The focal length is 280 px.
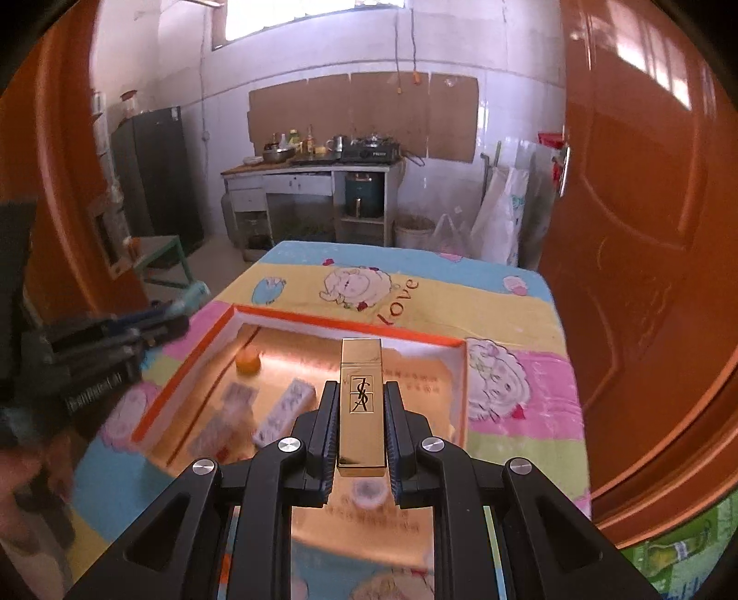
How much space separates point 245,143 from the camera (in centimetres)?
196.4

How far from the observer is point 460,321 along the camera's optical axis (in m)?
0.366

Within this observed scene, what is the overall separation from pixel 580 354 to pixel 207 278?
2260mm

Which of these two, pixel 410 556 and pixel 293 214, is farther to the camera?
pixel 293 214

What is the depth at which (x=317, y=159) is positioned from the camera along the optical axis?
1.544 m

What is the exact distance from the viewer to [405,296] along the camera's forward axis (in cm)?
40.8

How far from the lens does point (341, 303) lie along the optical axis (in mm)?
399

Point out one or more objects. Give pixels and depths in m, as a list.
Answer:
- white stick (283, 411): 0.245 m
- gold lipstick (360, 405): 0.105 m

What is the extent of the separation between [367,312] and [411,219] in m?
1.751

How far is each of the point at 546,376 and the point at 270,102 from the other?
2.455m

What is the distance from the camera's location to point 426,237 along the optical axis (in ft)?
5.750

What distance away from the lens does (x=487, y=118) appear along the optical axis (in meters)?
1.448

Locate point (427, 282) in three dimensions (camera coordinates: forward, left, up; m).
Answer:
(0.438, -0.100, 0.053)

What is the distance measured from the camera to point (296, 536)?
168 millimetres

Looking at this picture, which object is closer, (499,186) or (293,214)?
(499,186)

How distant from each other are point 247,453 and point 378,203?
1655 mm

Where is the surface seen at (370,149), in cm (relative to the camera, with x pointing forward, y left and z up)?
(141.2, -3.7, 94.3)
